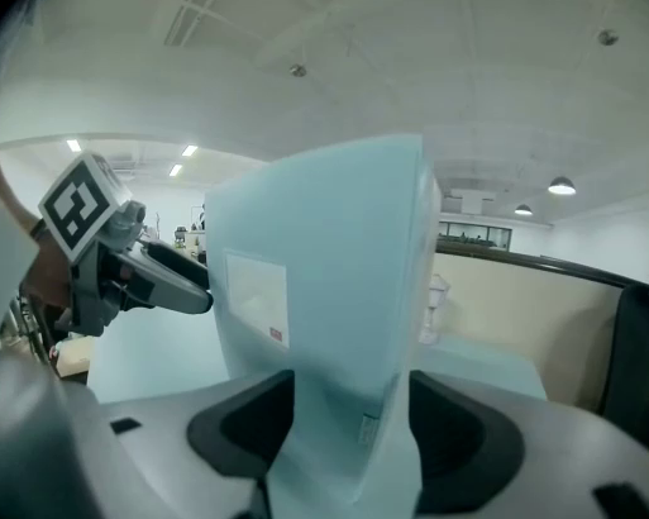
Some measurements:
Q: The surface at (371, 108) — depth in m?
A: It's roughly 3.18 m from the lens.
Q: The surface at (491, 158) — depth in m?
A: It's roughly 3.46 m from the lens.
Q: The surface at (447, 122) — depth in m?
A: It's roughly 2.96 m from the lens.
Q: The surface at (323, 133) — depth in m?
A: It's roughly 3.53 m from the lens.
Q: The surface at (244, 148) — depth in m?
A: It's roughly 2.67 m from the lens.
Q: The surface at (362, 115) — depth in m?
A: It's roughly 3.46 m from the lens.
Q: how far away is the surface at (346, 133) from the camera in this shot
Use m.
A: The depth is 3.92 m.
